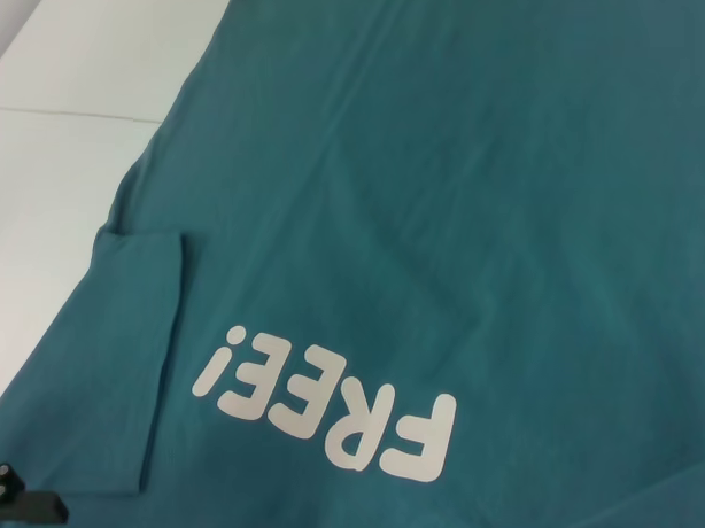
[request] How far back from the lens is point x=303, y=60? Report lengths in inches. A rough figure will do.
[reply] ~23 in
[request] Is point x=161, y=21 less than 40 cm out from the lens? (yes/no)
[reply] no
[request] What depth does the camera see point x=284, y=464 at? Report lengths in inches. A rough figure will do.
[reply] ~15 in
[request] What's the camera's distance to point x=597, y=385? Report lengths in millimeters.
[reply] ~341 mm
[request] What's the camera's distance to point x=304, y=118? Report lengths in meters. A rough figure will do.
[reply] ~0.54 m
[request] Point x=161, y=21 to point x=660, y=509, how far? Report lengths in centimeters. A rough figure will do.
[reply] ~62 cm
